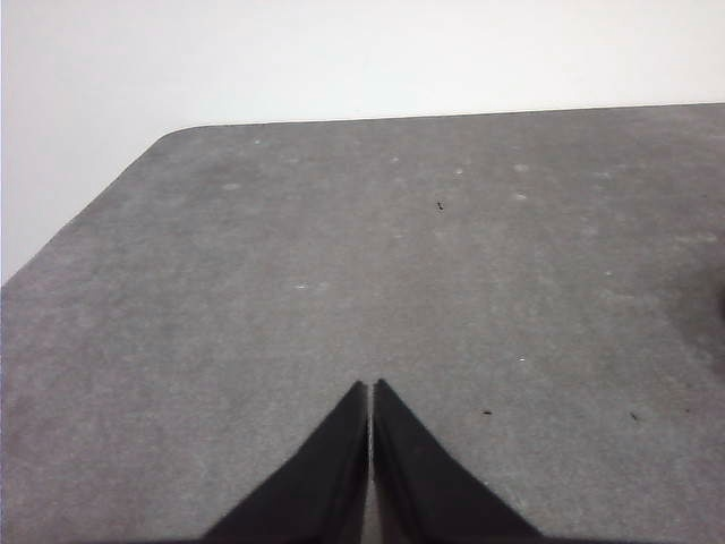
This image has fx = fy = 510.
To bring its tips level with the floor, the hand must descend 11.5 centimetres.
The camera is 20.7 centimetres above the floor.
